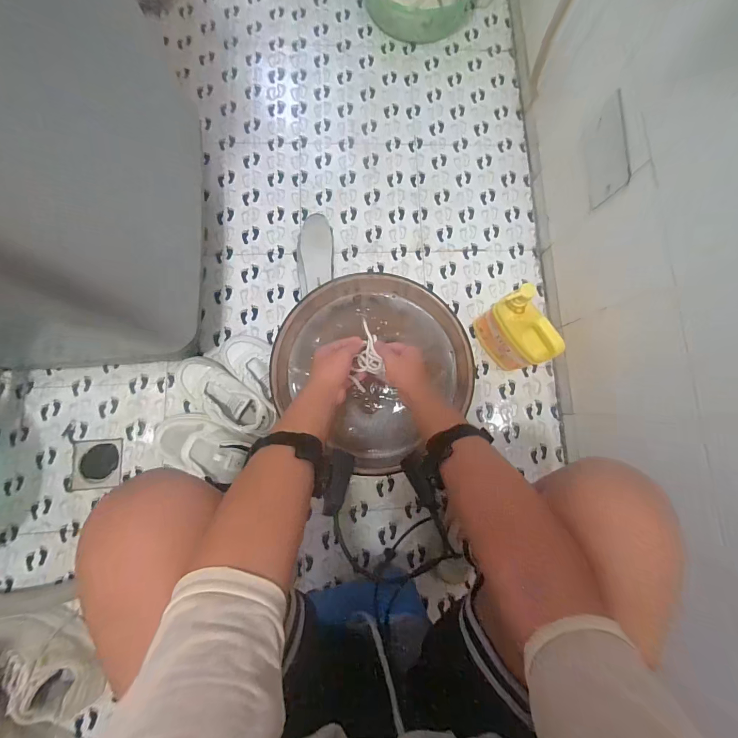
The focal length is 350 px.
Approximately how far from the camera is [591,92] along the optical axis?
64.5 cm

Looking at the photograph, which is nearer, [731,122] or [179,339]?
[731,122]

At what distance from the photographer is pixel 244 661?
243 mm

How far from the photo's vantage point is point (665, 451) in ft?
1.813

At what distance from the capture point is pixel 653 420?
0.576 meters

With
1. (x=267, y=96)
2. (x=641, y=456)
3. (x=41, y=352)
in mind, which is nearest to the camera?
(x=641, y=456)

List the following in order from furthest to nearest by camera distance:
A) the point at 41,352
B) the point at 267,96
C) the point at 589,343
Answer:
1. the point at 267,96
2. the point at 41,352
3. the point at 589,343

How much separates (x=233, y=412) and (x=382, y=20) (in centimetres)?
104.6

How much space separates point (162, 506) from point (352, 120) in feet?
3.204

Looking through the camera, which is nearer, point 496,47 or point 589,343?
point 589,343

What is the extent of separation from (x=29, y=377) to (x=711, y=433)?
1.251 meters

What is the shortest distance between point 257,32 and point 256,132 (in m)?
0.295

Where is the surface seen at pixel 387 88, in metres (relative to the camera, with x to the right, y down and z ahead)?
(0.050, -0.751, 0.912)

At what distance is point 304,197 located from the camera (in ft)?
2.884

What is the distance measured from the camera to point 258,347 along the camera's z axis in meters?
0.785

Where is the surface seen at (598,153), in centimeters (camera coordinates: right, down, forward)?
(43.9, -41.3, 63.9)

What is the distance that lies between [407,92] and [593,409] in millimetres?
919

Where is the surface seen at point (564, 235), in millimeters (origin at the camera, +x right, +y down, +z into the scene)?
(444, -306, 772)

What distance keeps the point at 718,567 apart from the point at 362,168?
1.017m

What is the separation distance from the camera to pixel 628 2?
54.5cm

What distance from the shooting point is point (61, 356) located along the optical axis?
822 mm

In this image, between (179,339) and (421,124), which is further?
(421,124)

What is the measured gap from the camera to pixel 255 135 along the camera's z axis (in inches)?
35.16
